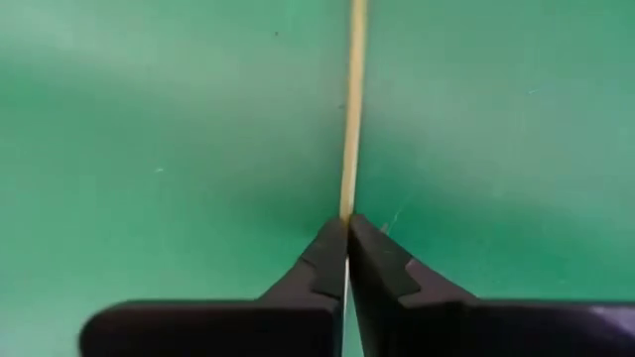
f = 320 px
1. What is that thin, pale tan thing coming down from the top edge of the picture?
It looks like a thin stick or rod.
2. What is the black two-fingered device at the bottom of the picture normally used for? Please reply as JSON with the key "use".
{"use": "gripping and holding objects"}
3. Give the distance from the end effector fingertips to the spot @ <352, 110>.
Approximately 1.6in.
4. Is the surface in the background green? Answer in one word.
Yes
